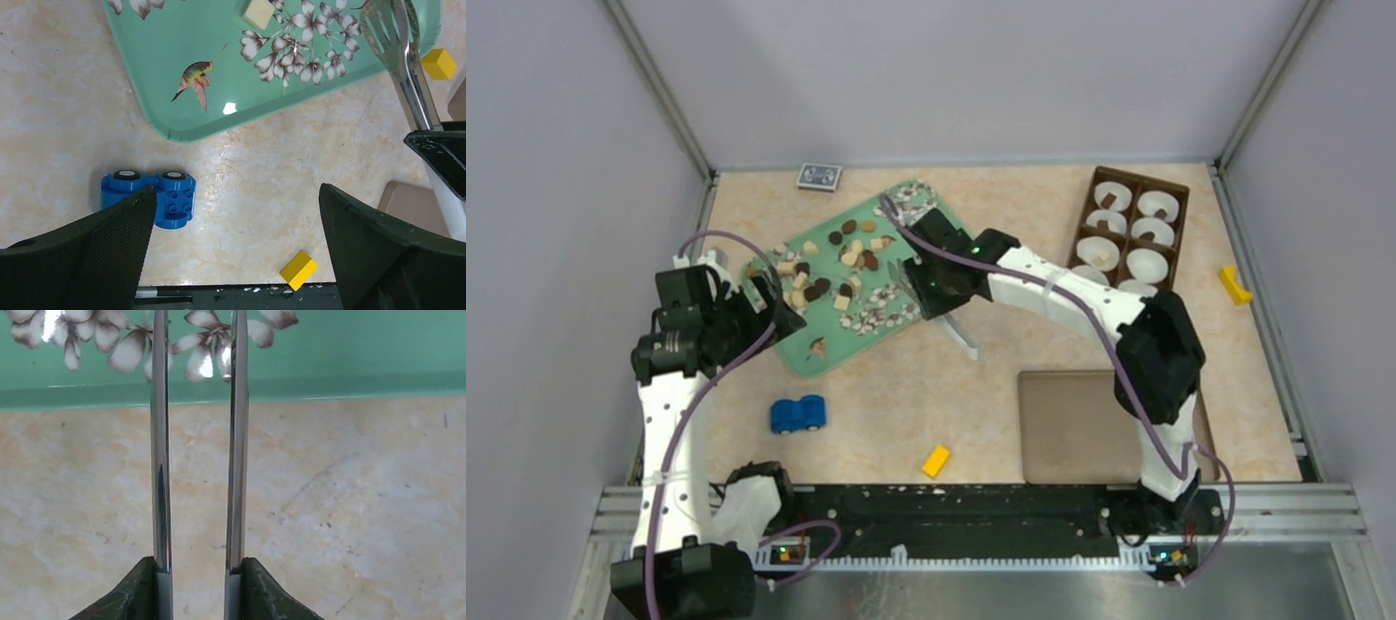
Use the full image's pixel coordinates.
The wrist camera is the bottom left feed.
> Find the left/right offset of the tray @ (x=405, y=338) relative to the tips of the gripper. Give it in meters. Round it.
From here, 0.10 meters to the right.
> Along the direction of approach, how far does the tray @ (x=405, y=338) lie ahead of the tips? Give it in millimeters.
125 millimeters ahead.
